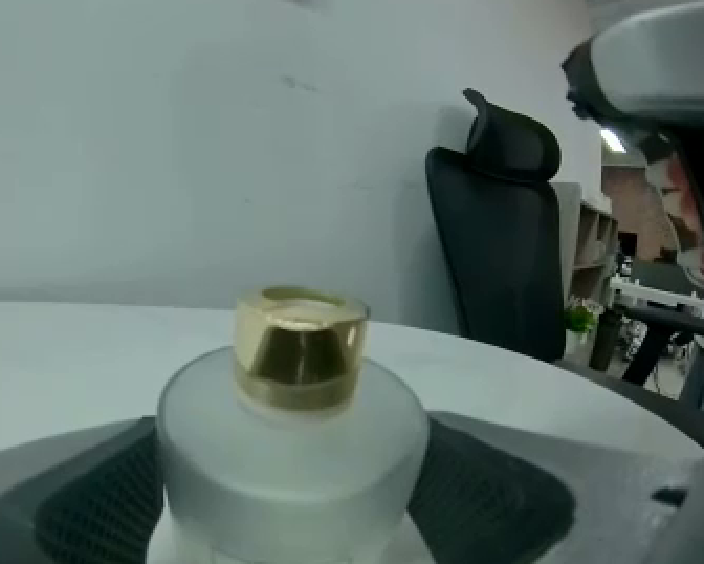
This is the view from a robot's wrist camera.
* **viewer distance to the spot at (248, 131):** 399mm.
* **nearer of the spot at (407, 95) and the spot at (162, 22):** The spot at (162, 22).
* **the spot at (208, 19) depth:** 324mm.
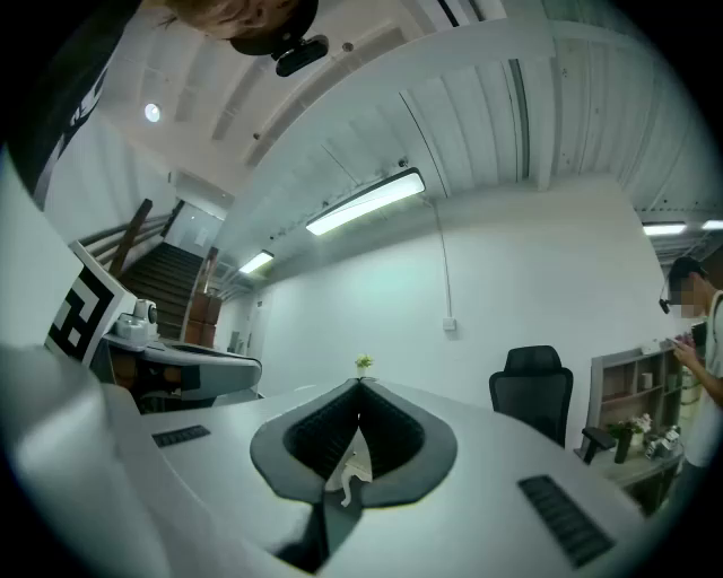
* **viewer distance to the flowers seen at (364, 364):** 1217mm.
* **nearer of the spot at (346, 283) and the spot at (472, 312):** The spot at (472, 312).
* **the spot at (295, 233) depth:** 2329mm.
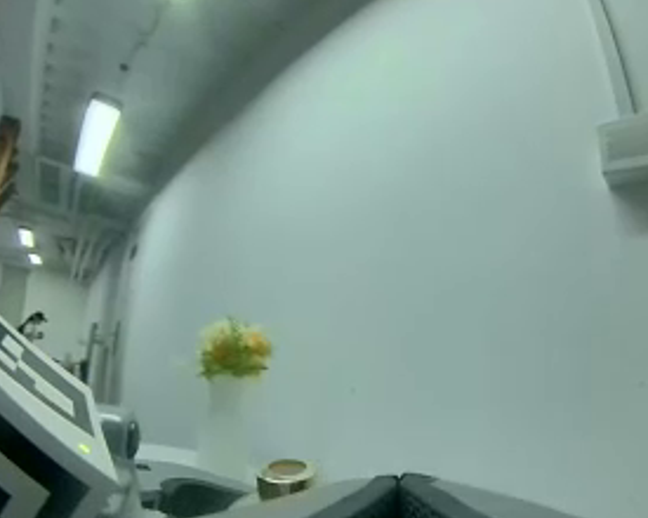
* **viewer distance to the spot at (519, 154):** 515mm.
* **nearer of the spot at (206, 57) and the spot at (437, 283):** The spot at (437, 283).
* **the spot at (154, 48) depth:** 1949mm.
